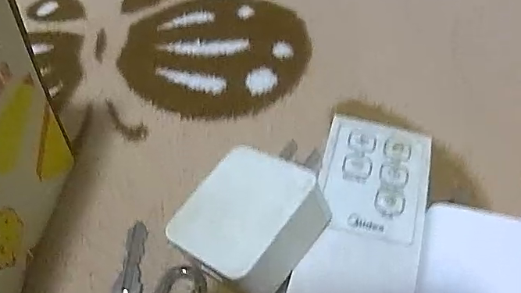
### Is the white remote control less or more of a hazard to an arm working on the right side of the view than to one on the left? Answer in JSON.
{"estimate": "more"}

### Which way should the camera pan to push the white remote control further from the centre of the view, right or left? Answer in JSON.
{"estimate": "left"}

